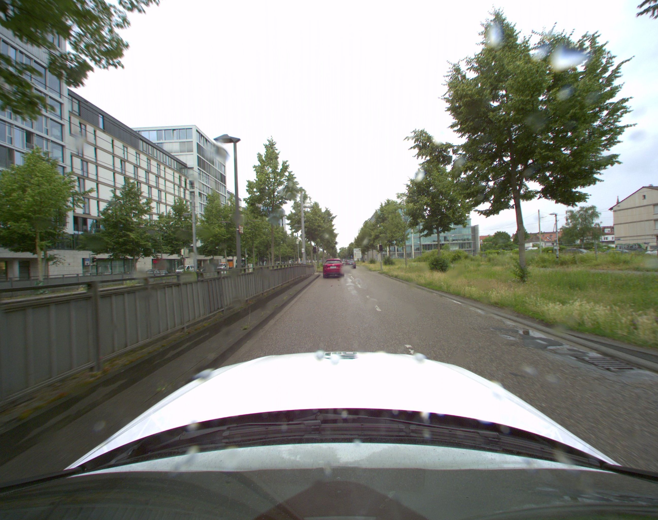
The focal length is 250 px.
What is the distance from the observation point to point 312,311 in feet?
24.0

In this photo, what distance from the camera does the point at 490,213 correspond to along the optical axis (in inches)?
503

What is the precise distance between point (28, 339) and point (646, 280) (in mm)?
16532

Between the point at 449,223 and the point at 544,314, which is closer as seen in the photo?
the point at 544,314

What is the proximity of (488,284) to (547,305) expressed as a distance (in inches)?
168

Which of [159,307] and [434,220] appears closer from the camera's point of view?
[159,307]

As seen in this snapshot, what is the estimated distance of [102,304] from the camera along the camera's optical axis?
2651mm

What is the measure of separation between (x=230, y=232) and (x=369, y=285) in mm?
23972

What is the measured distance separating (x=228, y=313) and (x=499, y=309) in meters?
7.24

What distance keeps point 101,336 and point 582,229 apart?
83.5 meters

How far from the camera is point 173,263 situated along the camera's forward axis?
59.2 metres

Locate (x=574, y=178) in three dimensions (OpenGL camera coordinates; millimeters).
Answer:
(9634, 3157, -9858)

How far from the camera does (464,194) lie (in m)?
11.7

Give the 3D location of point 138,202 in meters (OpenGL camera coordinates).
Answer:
(-25.63, 7.18, -32.28)

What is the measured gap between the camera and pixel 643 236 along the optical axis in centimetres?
4701

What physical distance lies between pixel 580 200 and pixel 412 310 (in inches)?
391

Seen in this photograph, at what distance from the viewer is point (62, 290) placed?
1333 centimetres

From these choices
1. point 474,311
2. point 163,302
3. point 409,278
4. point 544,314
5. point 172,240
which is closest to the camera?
point 163,302

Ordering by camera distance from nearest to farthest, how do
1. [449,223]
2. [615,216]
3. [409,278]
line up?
1. [409,278]
2. [449,223]
3. [615,216]

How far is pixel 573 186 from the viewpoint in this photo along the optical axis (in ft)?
31.0

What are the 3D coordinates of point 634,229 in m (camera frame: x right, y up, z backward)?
(59.08, 5.62, -48.28)

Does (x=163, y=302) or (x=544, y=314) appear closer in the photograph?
(x=163, y=302)

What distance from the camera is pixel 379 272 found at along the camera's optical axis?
85.3 feet
